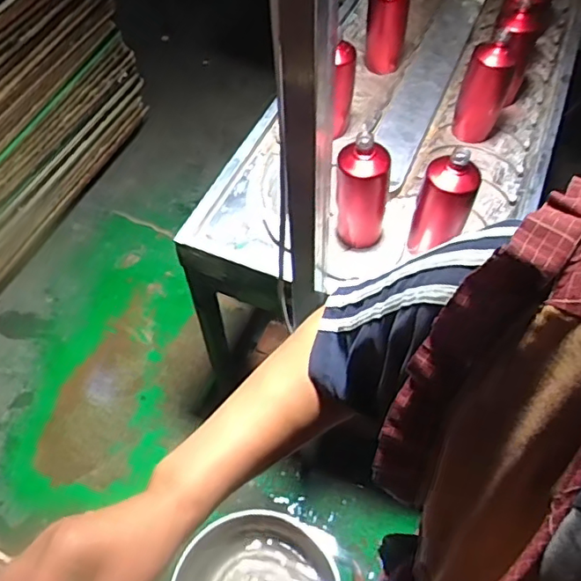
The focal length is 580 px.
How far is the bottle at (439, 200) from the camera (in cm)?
88.3
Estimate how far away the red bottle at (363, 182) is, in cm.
90.9
